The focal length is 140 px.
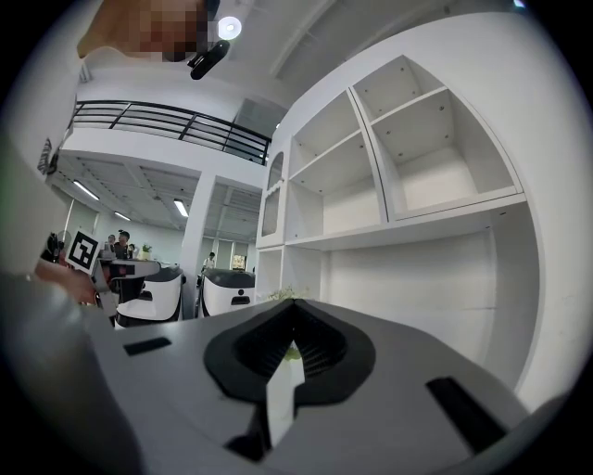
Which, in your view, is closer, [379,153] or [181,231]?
[379,153]

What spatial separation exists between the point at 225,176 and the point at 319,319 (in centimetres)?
219.6

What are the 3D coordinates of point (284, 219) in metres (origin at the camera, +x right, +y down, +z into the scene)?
(-0.054, -0.067, 0.595)

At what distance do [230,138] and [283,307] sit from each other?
9.322ft

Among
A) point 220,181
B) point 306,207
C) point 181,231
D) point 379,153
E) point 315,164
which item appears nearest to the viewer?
point 379,153

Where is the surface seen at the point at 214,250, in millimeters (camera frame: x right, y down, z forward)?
(-3176, 575, 4878)

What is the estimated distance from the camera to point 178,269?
3.419 feet

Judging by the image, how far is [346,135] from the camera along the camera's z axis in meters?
0.653

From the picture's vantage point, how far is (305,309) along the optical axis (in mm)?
93

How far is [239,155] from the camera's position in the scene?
2124 millimetres

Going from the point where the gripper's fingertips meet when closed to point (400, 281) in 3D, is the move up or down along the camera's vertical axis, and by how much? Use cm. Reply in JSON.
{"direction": "down", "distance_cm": 11.7}

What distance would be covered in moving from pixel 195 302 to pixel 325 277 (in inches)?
62.61

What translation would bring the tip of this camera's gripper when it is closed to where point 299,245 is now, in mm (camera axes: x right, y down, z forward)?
(16, -11, 450)

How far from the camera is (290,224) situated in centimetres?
61.0

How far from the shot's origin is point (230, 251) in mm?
5193

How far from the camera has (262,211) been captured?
2.685 feet

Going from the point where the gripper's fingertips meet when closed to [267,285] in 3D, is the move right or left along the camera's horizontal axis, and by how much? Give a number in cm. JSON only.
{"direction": "left", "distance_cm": 16.7}

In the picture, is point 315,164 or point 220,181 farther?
point 220,181

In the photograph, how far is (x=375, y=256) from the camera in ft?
1.750

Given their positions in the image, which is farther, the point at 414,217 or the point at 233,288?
the point at 233,288

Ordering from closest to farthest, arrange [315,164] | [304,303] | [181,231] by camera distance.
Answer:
1. [304,303]
2. [315,164]
3. [181,231]

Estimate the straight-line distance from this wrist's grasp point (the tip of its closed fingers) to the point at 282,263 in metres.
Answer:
0.460

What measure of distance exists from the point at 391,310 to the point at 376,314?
66 millimetres

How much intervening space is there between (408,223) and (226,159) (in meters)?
2.317

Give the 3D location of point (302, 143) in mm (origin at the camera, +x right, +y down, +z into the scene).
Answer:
(29, -541, 739)

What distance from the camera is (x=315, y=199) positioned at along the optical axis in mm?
733

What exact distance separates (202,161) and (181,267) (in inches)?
56.40
